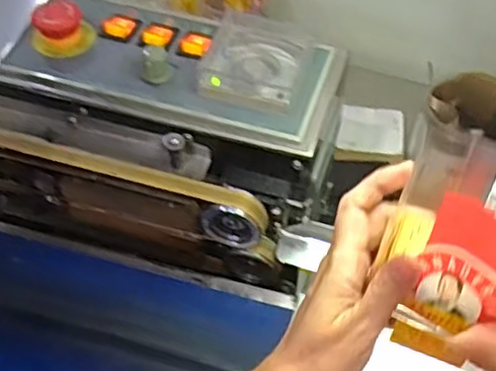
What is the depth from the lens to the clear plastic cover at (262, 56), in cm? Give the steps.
Edge pixels: (203, 56), (297, 84)
Real size across the view ≈ 7.6 cm
Apparent size = sqrt((297 - 203)^2 + (84 - 56)^2) = 98 px
Focal length ≈ 650 px
Distance = focal length * real size / apparent size = 650 * 7.6 / 98 = 50.4 cm
